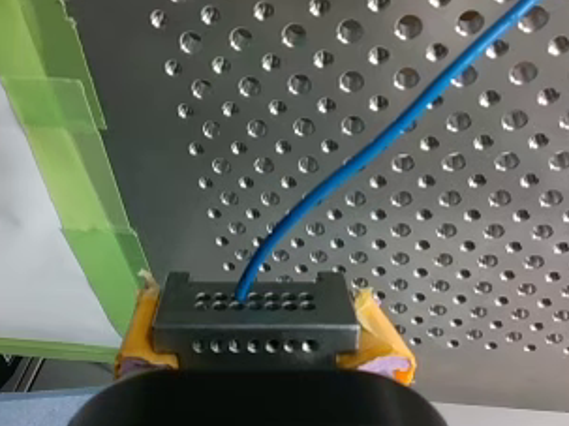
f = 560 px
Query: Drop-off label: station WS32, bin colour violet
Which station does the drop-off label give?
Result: WS32
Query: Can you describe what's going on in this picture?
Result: A grey block-shaped gripper part with rows of holes sits at the bottom of the view, with orange pieces on either side of it. A blue cable runs from near the block up toward the top right, over a metal sheet full of round holes. Bright green tape runs along the left side, next to a white area.
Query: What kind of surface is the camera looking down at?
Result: A grey metal sheet with holes
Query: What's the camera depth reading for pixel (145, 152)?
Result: About 0.262 m.
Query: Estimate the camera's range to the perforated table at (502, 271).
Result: About 0.284 m.
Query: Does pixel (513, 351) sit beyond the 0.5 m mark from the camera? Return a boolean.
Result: False
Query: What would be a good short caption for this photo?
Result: Blue cable over perforated metal
